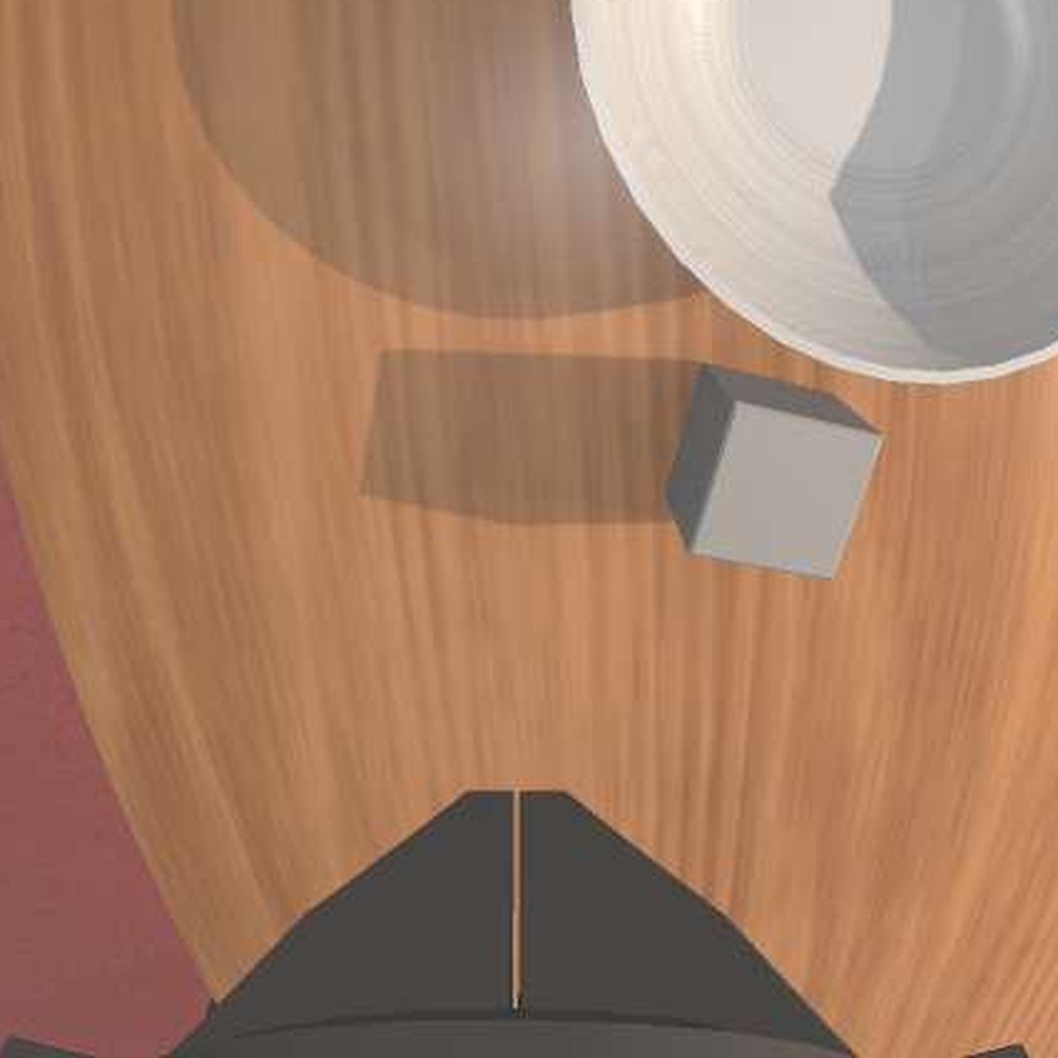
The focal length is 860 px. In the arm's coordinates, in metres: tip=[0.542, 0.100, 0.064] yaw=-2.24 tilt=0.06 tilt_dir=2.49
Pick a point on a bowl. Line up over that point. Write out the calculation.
Bowl: at (899, 95)
Spot straight below the gripper: (518, 446)
Offset right in the picture ≈ 0.100 m
Offset up in the picture ≈ 0.099 m
Picture right, in the arm's axes = (cos(yaw), sin(yaw)) = (cos(-2.24), sin(-2.24)) = (-0.620, -0.784)
Picture up, in the arm's axes = (-sin(yaw), cos(yaw)) = (0.784, -0.620)
Move = offset right × picture right + offset up × picture up = 0.100 × (-0.620, -0.784) + 0.099 × (0.784, -0.620) = (0.016, -0.140) m
Target = tip + move = (0.542, 0.100) + (0.016, -0.140) = (0.558, -0.040) m
Length of the move = √(0.016² + (-0.140)²) = 0.141 m
Already lined up (within 0.02 m)? 0.141 ≥ 0.02, so no
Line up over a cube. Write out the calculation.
Cube: at (767, 471)
Spot straight below the gripper: (518, 446)
Offset right in the picture ≈ 0.058 m
Offset up in the picture ≈ 0.007 m, ignoring height (the point only appears below the landing spot because of the viewpoint)
Picture right, in the arm's axes = (cos(yaw), sin(yaw)) = (cos(-2.24), sin(-2.24)) = (-0.620, -0.784)
Picture up, in the arm's axes = (-sin(yaw), cos(yaw)) = (0.784, -0.620)
Move = offset right × picture right + offset up × picture up = 0.058 × (-0.620, -0.784) + 0.007 × (0.784, -0.620) = (-0.030, -0.050) m
Target = tip + move = (0.542, 0.100) + (-0.030, -0.050) = (0.512, 0.050) m
Length of the move = √((-0.030)² + (-0.050)²) = 0.058 m
Already lined up (within 0.02 m)? 0.058 ≥ 0.02, so no
